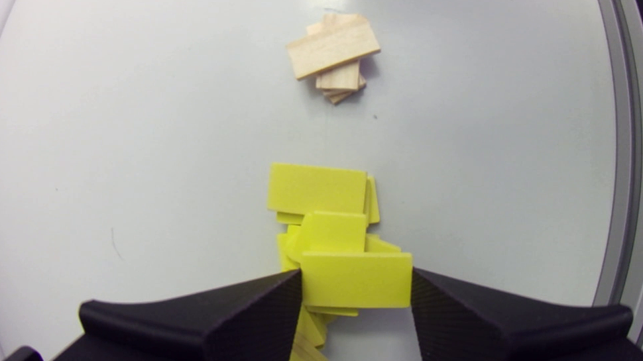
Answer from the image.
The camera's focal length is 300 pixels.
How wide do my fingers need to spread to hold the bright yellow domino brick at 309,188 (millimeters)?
19

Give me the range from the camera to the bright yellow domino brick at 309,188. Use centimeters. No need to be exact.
13

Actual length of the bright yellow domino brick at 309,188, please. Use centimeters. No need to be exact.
4

